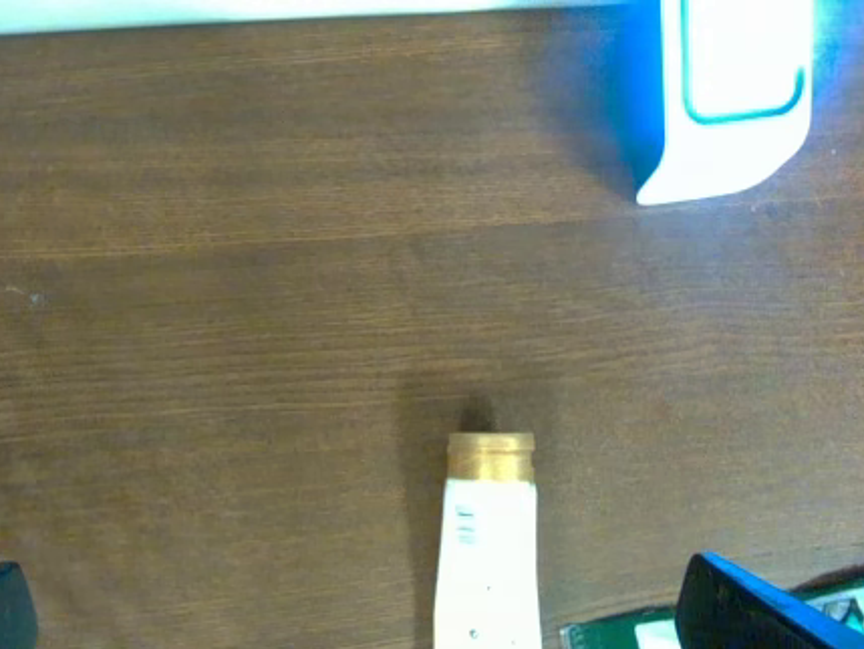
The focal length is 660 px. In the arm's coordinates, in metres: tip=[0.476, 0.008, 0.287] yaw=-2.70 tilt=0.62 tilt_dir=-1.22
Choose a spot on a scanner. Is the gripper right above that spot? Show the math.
Scanner: pixel (732, 91)
Going straight down, the gripper lands at: (324, 500)
Gap right in the picture ≈ 0.223 m
Gap up in the picture ≈ 0.228 m
Picture right, in the arm's axes = (cos(yaw), sin(yaw)) = (cos(-2.70), sin(-2.70)) = (-0.904, -0.427)
Picture up, in the arm's axes = (-sin(yaw), cos(yaw)) = (0.427, -0.904)
Move = gap right * picture right + gap up * picture up = 0.223 * (-0.904, -0.427) + 0.228 * (0.427, -0.904) = (-0.104, -0.301) m
New position = tip + move = (0.476, 0.008) + (-0.104, -0.301) = (0.372, -0.293) m
Distance to move = sqrt((-0.104)^2 + (-0.301)^2) = 0.318 m
Lined up (within 0.02 m)? 0.318 >= 0.02, so no
